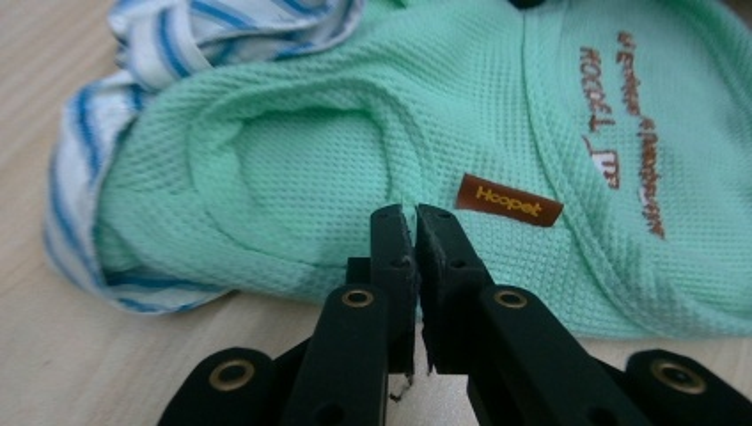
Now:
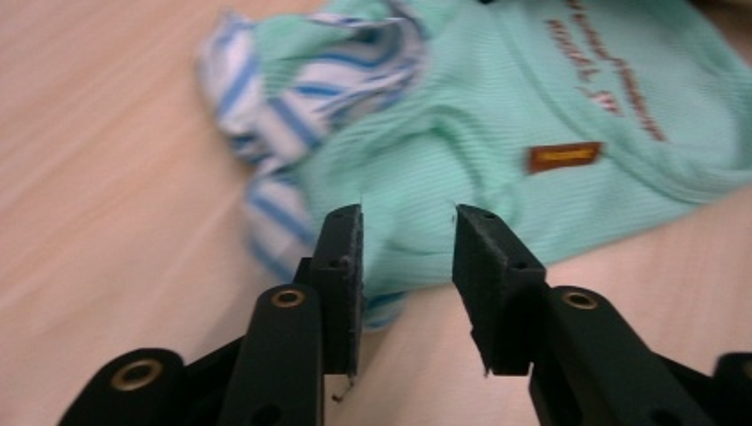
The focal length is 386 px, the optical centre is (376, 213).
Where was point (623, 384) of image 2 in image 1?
on the gripper
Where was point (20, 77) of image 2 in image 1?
out of view
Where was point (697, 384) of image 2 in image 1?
on the gripper
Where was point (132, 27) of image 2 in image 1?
[47, 23]
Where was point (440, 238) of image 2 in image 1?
hidden
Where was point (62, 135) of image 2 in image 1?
out of view
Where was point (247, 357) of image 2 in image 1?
on the gripper
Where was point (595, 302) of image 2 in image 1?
on the gripper
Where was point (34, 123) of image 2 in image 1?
out of view
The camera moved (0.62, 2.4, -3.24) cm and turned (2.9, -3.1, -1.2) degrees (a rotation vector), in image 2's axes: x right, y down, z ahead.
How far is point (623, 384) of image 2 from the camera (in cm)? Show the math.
Match in image 1: it moves with the camera, so can't triangulate
Depth by eye ≈ 5.1 cm
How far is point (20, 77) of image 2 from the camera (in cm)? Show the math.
Match in image 1: out of view, so can't triangulate
Depth by eye ≈ 16.1 cm
